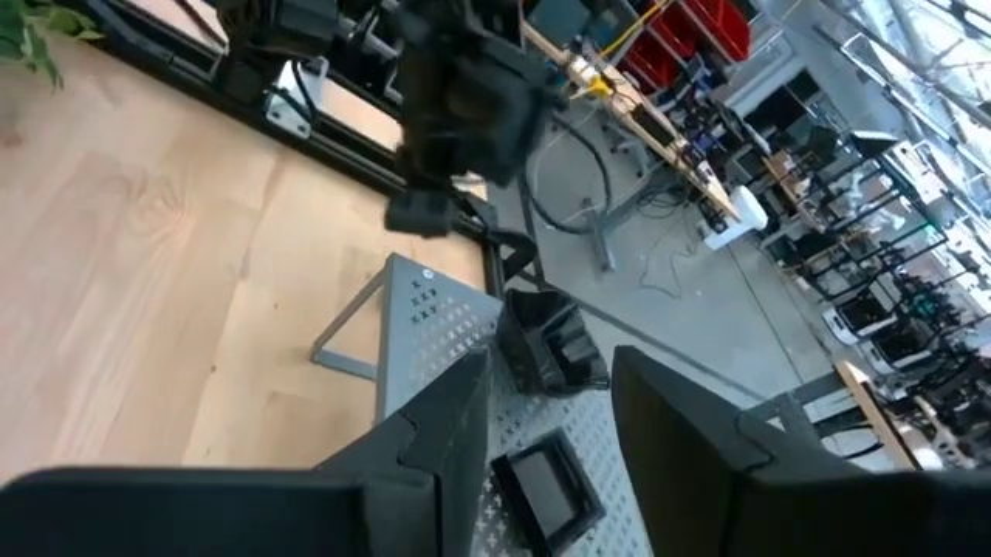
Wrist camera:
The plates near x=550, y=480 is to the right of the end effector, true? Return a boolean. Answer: True
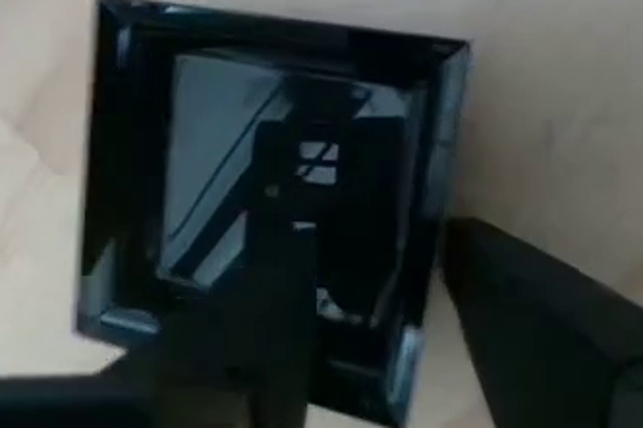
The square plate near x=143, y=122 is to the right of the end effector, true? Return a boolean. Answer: False
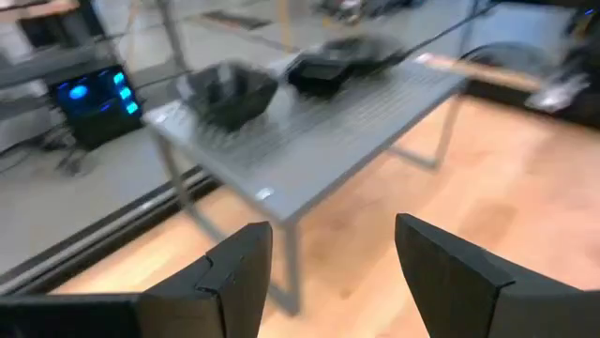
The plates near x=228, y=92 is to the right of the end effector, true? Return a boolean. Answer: False
